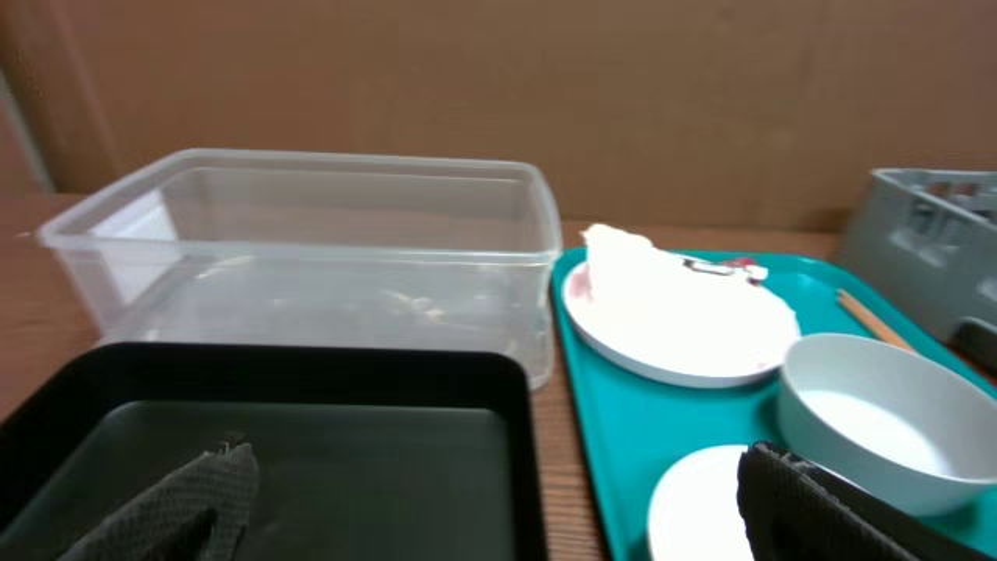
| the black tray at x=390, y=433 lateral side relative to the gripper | left |
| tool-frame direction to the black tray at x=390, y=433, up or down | down |
